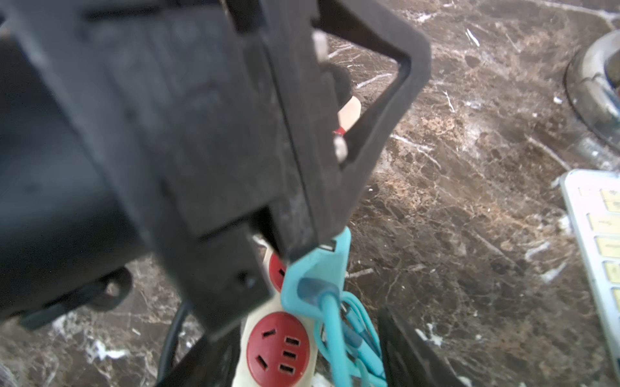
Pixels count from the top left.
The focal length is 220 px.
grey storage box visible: no
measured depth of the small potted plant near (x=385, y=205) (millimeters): not in view
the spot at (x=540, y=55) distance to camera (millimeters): 233
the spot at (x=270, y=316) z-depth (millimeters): 131
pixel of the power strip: (x=279, y=345)
